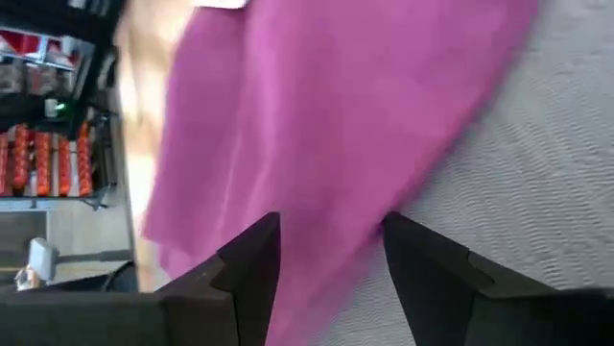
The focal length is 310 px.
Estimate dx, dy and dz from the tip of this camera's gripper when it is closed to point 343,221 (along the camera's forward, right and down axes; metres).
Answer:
(0.028, 0.007, 0.002)

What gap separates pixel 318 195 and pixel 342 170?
0.017 m

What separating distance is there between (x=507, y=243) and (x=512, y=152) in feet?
0.094

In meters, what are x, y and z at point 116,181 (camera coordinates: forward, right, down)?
(2.895, -1.738, 0.065)

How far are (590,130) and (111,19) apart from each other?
540mm

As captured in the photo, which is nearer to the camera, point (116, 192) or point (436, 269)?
point (436, 269)

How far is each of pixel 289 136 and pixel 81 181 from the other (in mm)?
3349

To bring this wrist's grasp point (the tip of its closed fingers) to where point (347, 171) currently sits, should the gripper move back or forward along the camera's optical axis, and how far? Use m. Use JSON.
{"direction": "forward", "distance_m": 0.027}

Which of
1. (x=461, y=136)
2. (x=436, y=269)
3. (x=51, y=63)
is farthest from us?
(x=51, y=63)

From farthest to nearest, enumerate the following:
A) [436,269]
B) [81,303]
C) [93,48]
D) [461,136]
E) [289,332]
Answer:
[93,48] > [289,332] > [461,136] > [436,269] > [81,303]

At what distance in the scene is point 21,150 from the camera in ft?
8.605

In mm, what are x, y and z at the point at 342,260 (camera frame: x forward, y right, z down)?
(139, 17, 39)

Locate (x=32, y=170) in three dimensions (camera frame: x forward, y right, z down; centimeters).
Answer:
(261.3, -228.9, -3.0)

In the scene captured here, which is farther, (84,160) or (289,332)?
(84,160)

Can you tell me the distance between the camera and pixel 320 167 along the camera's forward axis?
0.473 ft

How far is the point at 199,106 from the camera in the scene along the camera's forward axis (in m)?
0.202

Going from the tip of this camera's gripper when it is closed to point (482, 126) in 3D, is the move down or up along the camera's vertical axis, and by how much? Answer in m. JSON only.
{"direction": "up", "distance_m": 0.035}

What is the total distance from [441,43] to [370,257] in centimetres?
8.7

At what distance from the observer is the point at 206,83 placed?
0.654ft

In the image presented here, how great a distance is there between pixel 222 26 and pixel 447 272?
18.8 centimetres

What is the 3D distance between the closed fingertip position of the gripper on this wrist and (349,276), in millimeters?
42

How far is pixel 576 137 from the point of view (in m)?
0.087

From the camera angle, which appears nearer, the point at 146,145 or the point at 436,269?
the point at 436,269

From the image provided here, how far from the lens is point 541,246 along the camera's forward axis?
0.091 m

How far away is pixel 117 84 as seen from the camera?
432 mm

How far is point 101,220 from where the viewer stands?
9.286 feet

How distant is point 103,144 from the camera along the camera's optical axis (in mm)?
3001
